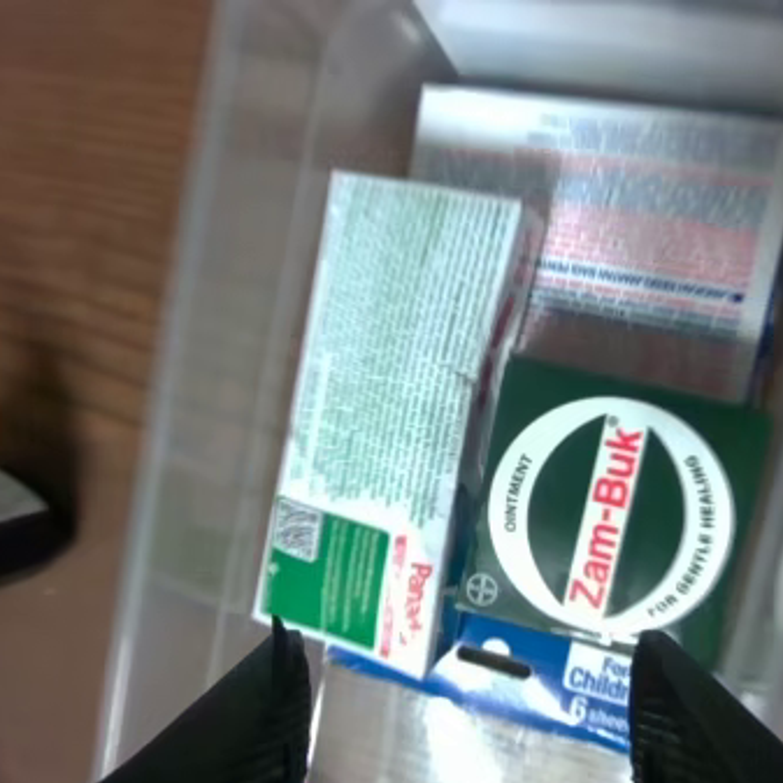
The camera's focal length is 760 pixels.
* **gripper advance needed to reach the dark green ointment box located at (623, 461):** 8.2cm
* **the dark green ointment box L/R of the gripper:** right
